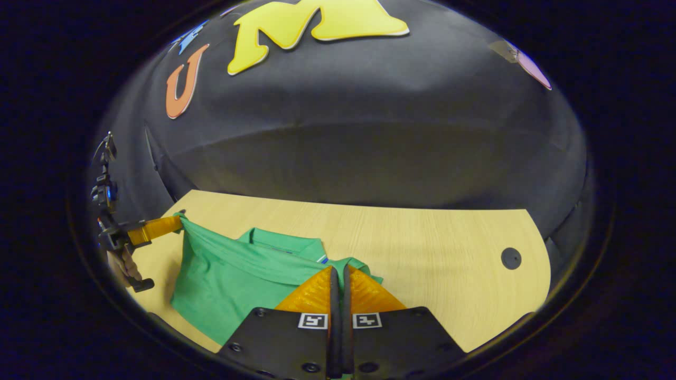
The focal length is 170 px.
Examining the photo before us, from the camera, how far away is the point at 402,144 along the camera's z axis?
245 mm

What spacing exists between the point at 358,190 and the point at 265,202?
0.233 m

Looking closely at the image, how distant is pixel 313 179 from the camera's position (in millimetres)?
338

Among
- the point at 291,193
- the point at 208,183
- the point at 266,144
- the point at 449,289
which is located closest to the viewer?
the point at 449,289

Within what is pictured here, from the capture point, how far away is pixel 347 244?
265 millimetres

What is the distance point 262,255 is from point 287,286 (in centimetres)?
6.5

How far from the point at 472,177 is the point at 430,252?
0.576 feet

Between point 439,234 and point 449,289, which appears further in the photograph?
point 439,234

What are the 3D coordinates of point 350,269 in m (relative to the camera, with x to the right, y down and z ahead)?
(0.010, 0.070, 0.129)

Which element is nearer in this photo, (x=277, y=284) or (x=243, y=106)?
(x=277, y=284)

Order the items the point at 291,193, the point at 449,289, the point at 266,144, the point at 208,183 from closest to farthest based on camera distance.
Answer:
1. the point at 449,289
2. the point at 266,144
3. the point at 291,193
4. the point at 208,183

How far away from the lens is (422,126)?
0.704 ft

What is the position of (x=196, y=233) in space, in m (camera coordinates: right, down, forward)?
(-0.280, 0.087, 0.239)

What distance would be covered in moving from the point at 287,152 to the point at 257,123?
0.093m

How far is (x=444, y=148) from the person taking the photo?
0.226 metres

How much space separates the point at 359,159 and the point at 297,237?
185 millimetres

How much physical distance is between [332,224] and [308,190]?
103 mm

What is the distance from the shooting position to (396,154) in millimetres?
259

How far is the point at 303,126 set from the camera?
264 mm

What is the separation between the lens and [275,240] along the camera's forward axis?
11.04 inches

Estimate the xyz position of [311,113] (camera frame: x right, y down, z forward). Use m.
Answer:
(-0.044, -0.149, 0.244)

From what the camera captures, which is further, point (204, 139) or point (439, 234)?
point (204, 139)

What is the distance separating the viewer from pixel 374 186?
0.314 metres
